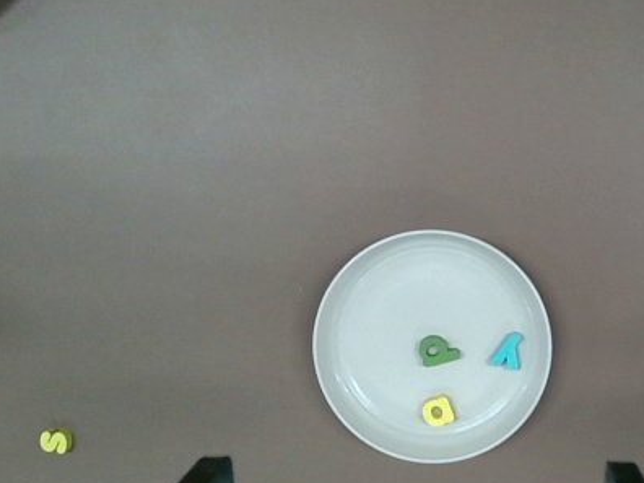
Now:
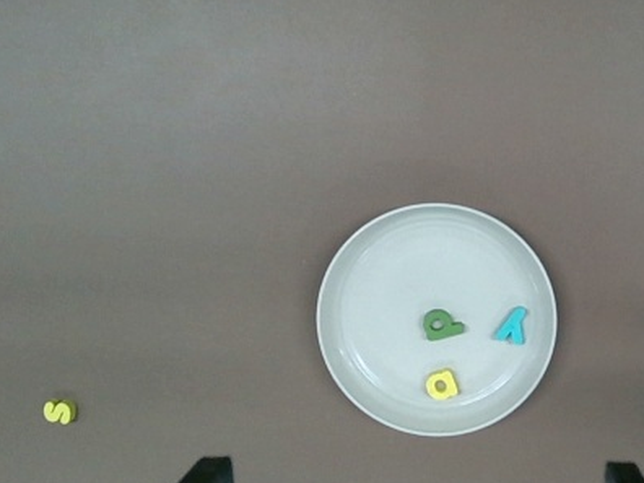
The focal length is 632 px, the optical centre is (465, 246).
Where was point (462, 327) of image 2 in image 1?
[458, 353]
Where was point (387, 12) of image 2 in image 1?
[382, 44]
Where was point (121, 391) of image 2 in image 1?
[117, 419]
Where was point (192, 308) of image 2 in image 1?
[190, 336]
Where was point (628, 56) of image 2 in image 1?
[618, 84]
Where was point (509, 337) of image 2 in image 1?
[505, 363]
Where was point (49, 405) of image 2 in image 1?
[46, 435]
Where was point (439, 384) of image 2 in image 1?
[436, 410]
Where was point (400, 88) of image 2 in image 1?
[395, 118]
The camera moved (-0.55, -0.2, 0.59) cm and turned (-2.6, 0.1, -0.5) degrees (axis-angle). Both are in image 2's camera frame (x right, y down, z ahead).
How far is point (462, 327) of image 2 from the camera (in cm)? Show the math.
Same point in image 1: (458, 353)
Lens distortion: small
With the camera's turn undone = (458, 353) rotated by (2.6, -0.1, 0.5) degrees = (456, 324)
Disparity in x = 456 - 462 = -6 px, too small to triangulate
Depth by eye ~ 53.6 cm
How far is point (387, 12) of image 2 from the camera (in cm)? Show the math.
Same point in image 1: (382, 44)
Lens distortion: small
With the camera's turn undone = (382, 44) rotated by (2.6, -0.1, 0.5) degrees = (381, 11)
Disparity in x = 381 - 387 = -6 px, too small to triangulate
Depth by eye ~ 50.8 cm
